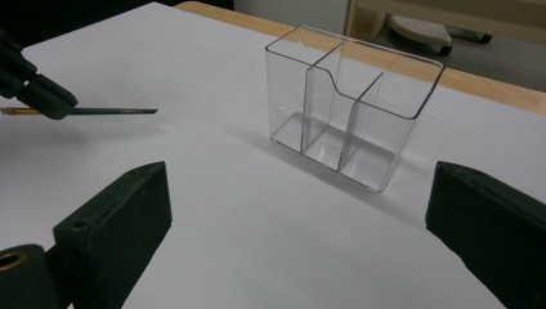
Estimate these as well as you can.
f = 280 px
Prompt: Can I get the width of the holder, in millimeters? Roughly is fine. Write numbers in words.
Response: one hundred twenty-four millimetres

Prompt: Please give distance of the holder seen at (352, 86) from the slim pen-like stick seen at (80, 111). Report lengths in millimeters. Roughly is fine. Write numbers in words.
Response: two hundred seventy-eight millimetres

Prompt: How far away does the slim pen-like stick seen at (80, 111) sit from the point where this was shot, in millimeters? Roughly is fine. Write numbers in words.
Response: two hundred ninety-one millimetres

